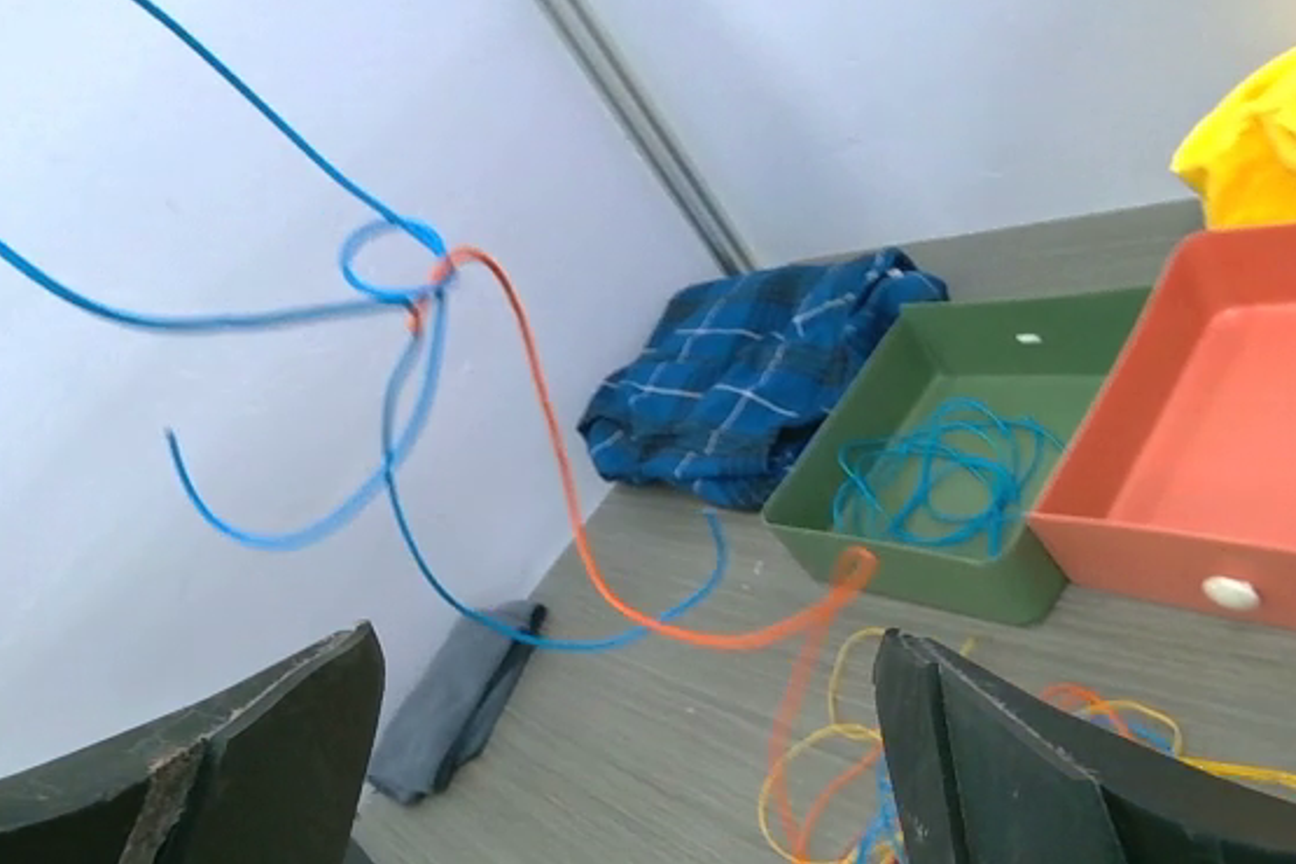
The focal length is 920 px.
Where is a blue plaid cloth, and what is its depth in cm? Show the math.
Pixel: (753, 353)
Edges: (644, 482), (842, 261)
Apparent size = sqrt((842 - 644)^2 + (482 - 261)^2) = 297 px
Real size: about 25.4 cm
Distance = focal length * real size / apparent size = 920 * 25.4 / 297 = 78.7 cm
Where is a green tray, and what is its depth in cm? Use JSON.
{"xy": [1033, 358], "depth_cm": 60.0}
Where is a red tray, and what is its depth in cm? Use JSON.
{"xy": [1220, 482], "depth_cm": 46.5}
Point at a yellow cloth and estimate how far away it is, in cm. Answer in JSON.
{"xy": [1292, 148], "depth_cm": 45.4}
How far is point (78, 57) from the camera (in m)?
0.641
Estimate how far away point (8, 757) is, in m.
0.679
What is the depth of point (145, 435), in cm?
70.2
